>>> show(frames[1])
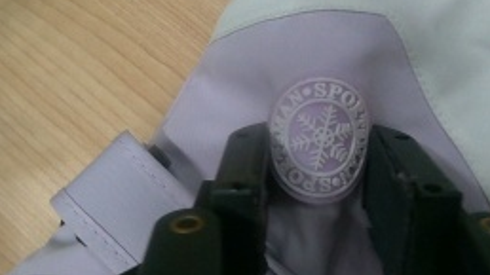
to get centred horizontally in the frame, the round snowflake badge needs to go left.
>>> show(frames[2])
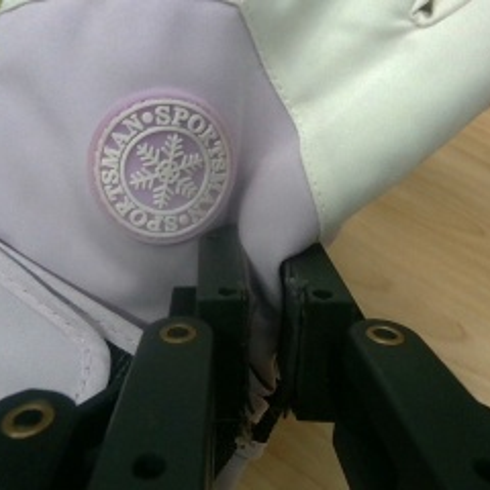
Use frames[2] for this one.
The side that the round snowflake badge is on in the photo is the left.
